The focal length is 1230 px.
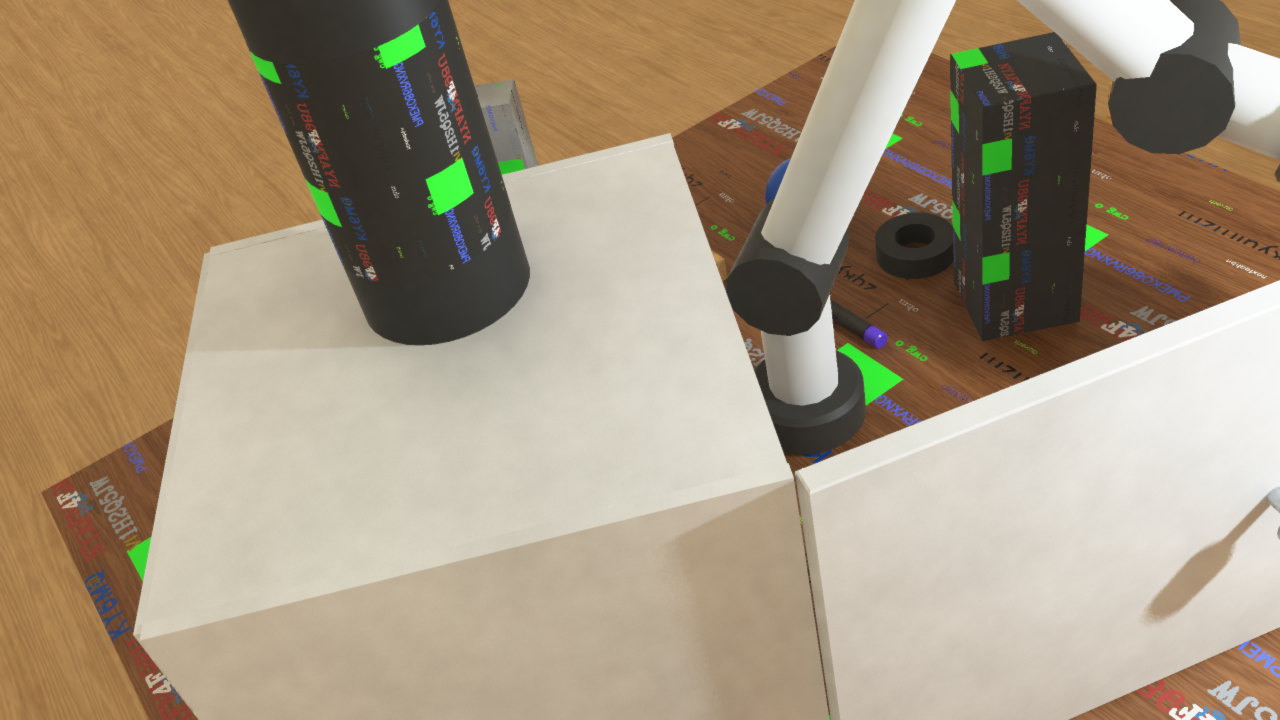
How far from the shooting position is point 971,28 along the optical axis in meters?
2.567

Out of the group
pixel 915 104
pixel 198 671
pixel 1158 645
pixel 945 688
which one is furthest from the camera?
pixel 915 104

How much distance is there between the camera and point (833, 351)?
32.82 inches

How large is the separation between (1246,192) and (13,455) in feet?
6.352

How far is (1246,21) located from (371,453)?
2.363 meters

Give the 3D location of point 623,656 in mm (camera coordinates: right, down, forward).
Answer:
(-7, 133, 553)

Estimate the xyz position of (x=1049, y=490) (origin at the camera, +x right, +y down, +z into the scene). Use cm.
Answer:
(18.0, 5.7, 54.2)

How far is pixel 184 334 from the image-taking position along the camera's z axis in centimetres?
227.1

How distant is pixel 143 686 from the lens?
81.6 cm

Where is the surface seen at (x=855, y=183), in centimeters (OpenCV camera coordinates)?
(12.5, -10.2, 71.2)

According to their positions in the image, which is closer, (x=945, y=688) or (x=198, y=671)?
(x=198, y=671)

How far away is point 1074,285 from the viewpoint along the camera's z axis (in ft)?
2.899

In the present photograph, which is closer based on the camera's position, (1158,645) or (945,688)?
(945,688)

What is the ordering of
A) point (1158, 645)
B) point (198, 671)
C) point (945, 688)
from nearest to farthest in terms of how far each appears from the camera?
point (198, 671) < point (945, 688) < point (1158, 645)

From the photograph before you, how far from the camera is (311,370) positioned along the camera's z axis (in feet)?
1.983

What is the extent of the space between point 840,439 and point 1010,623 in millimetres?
268

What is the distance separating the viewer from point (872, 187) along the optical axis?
1.078 m

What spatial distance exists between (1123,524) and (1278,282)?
130mm

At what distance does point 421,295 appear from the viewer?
1.907ft

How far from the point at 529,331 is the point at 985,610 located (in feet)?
0.835

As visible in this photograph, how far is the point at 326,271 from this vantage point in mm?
666

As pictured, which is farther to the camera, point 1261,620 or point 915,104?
point 915,104

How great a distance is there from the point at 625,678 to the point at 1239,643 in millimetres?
365
